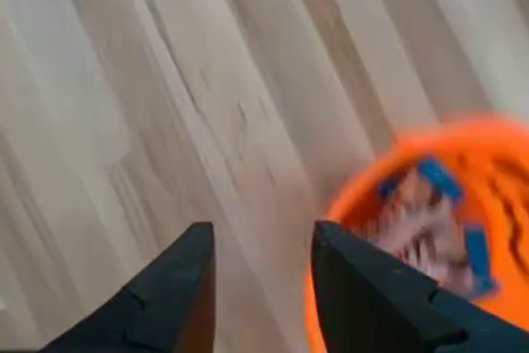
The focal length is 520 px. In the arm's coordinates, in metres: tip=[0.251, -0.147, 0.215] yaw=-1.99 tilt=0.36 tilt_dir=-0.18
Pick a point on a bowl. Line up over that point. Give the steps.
Bowl: pixel (500, 251)
Going straight down, the gripper lands at: (271, 180)
Gap right in the picture ≈ 0.135 m
Gap up in the picture ≈ -0.040 m
Picture right, in the arm's axes = (cos(yaw), sin(yaw)) = (cos(-1.99), sin(-1.99)) = (-0.407, -0.913)
Picture up, in the arm's axes = (-sin(yaw), cos(yaw)) = (0.913, -0.407)
Move = gap right * picture right + gap up * picture up = 0.135 * (-0.407, -0.913) + (-0.040) * (0.913, -0.407) = (-0.091, -0.107) m
New position = tip + move = (0.251, -0.147) + (-0.091, -0.107) = (0.160, -0.254) m
Distance to move = sqrt((-0.091)^2 + (-0.107)^2) = 0.140 m
Lined up before moving (within 0.02 m)? 0.140 >= 0.02, so no
